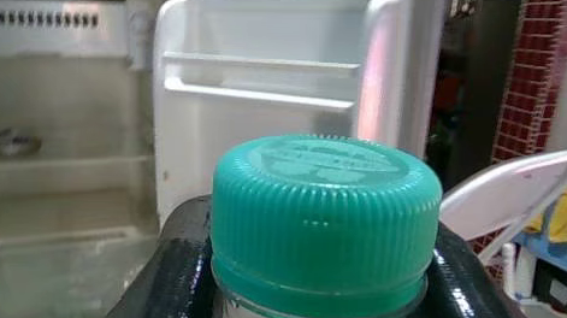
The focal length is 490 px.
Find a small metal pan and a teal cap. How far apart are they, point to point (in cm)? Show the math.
Small metal pan: at (7, 143), depth ≈ 96.0 cm
Teal cap: at (324, 222), depth ≈ 5.9 cm
Difference in the image plane ≈ 51.6 cm
Depth difference = 96.0 - 5.9 = 90.1 cm
Total distance = √(difference in the image plane² + depth difference²) = √(51.6² + 90.1²) = 103.8 cm
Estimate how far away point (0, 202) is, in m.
1.10
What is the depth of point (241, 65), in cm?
70.2
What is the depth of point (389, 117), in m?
0.58
